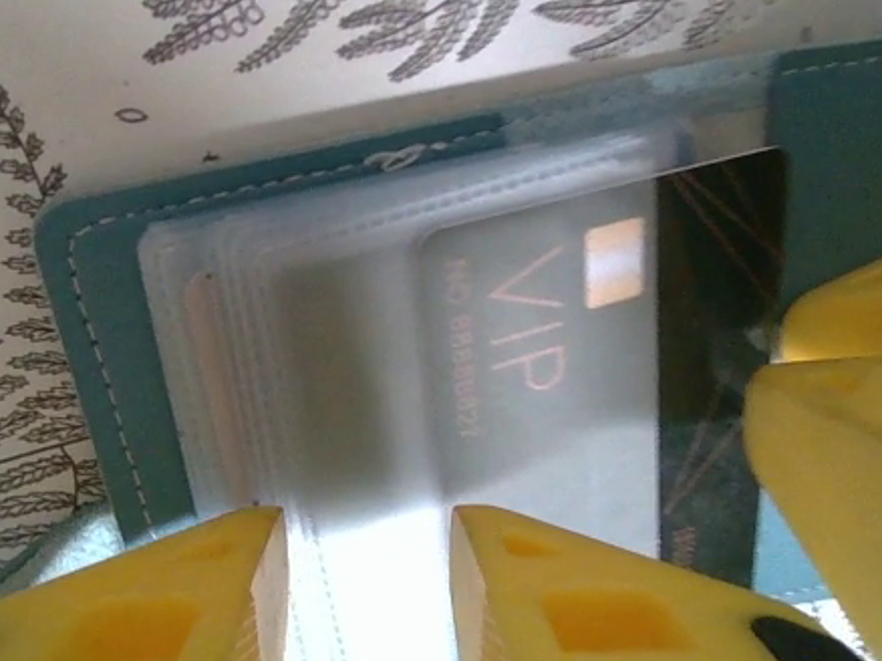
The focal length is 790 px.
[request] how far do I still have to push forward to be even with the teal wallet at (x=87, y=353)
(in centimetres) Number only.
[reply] 0.8
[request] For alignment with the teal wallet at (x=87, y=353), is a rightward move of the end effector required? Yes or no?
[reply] no
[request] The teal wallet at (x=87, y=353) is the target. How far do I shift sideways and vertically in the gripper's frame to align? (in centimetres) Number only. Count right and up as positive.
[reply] -3.3, 2.1
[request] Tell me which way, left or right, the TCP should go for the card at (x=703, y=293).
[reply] right
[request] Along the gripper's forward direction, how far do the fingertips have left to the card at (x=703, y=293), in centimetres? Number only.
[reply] 3.0
